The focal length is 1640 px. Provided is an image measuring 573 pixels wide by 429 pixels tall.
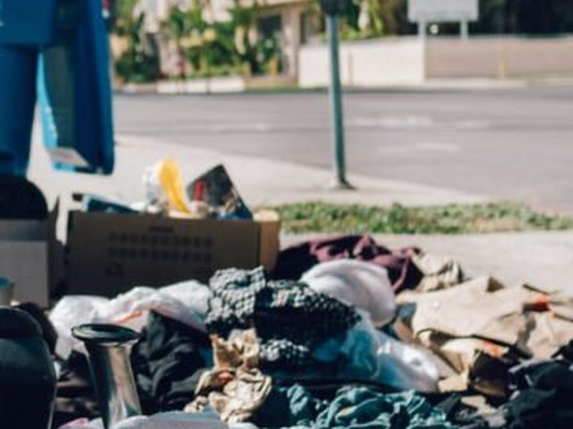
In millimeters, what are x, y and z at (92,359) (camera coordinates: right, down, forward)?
(-522, 393, 4393)

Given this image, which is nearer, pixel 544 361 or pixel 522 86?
pixel 544 361

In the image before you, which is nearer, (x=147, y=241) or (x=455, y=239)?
(x=147, y=241)

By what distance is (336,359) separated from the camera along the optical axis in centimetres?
540

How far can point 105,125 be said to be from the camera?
8056mm

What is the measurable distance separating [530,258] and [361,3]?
44581 mm

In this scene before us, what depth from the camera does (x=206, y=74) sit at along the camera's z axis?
60.9 meters

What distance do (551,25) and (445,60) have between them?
18.0ft

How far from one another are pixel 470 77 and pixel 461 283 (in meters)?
42.1

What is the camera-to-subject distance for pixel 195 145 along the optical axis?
805 inches

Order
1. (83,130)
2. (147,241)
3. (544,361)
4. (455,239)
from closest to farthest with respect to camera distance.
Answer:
(544,361)
(147,241)
(83,130)
(455,239)

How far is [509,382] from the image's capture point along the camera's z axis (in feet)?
17.8

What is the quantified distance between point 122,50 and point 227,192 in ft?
209

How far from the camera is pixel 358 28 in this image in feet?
175

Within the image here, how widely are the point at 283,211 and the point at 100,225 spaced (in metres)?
4.64

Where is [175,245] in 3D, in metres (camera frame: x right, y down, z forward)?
(-0.46, 0.13, 6.82)

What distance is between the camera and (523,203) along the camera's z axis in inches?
487

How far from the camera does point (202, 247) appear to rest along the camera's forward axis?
22.5 ft

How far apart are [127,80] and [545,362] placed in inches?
2471

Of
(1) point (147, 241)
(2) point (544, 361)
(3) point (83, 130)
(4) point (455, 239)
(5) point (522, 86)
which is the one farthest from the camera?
(5) point (522, 86)

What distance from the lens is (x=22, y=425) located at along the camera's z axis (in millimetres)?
3297

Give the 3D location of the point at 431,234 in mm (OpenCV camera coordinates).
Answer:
(887, 125, 10208)
